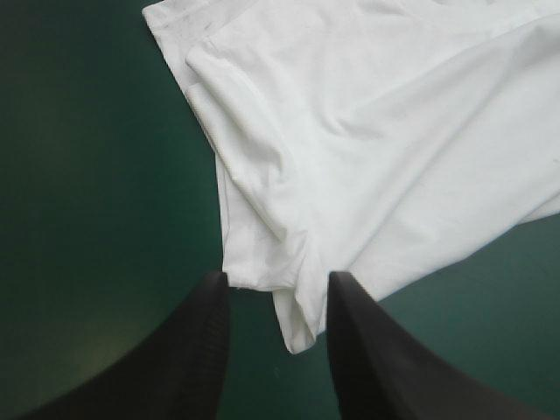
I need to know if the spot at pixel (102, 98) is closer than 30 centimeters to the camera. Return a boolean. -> False
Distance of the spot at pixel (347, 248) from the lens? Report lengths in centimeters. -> Roughly 32 centimeters.
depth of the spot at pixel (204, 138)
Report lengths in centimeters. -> Roughly 37 centimeters.
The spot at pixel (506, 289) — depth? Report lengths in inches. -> Roughly 13 inches.
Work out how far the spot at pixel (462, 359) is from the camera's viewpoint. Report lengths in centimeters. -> Roughly 33 centimeters.
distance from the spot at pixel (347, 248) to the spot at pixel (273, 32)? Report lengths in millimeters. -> Roughly 206 millimeters.
